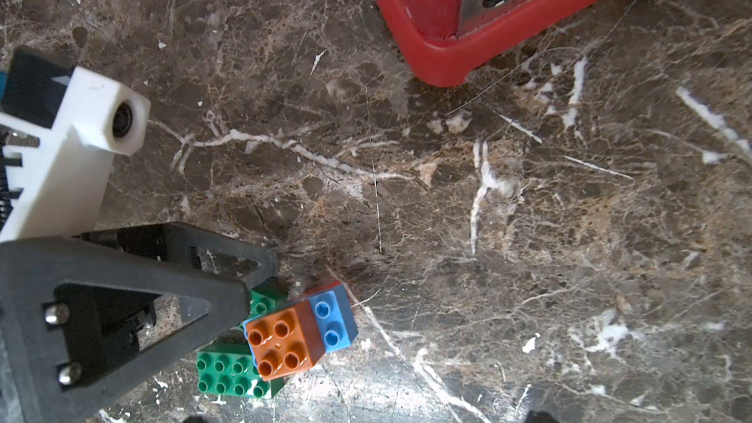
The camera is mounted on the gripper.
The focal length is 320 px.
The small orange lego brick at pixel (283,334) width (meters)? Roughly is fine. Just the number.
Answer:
0.04
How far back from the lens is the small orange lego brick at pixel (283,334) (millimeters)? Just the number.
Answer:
172
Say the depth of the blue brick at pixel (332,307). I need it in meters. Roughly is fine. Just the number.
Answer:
0.19
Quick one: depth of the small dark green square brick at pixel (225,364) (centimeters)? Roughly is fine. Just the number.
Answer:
25
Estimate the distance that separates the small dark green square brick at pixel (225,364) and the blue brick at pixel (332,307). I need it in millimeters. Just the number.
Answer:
121
